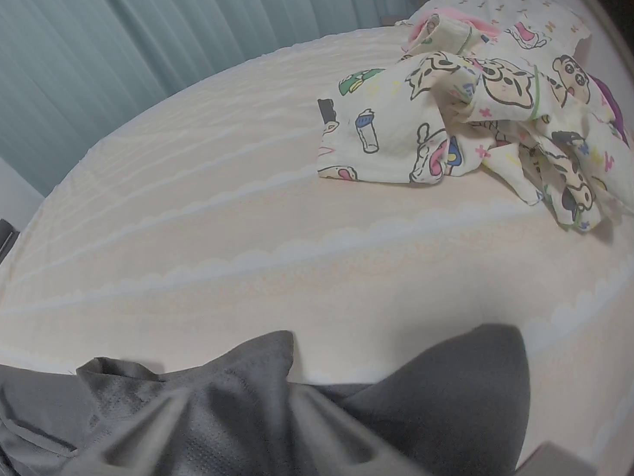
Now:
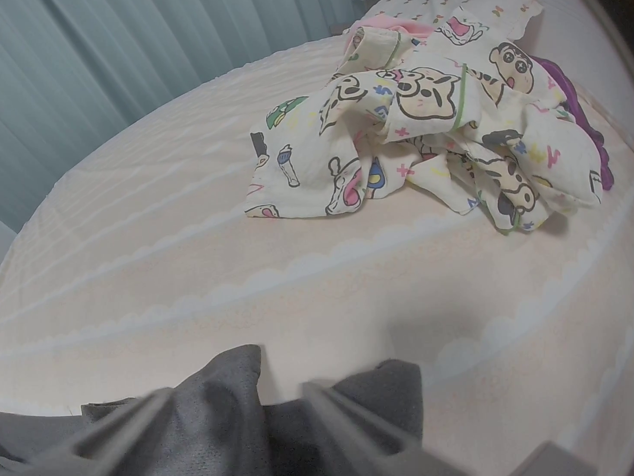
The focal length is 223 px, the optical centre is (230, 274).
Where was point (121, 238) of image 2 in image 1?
[168, 194]
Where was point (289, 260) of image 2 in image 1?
[371, 221]
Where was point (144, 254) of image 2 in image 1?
[197, 208]
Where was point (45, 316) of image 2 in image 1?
[75, 270]
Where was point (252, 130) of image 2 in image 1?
[320, 97]
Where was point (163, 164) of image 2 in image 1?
[214, 127]
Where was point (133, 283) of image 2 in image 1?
[183, 236]
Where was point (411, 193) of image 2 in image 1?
[484, 176]
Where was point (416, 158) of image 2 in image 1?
[492, 142]
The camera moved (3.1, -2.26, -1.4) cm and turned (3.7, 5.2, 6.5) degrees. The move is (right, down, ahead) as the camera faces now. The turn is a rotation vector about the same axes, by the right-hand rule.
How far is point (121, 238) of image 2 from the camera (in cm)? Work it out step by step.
Match in image 1: (168, 194)
Lens distortion: too large to triangulate
Depth by eye ≈ 25.4 cm
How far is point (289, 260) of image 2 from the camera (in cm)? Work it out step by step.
Match in image 1: (371, 221)
Lens distortion: too large to triangulate
Depth by eye ≈ 14.1 cm
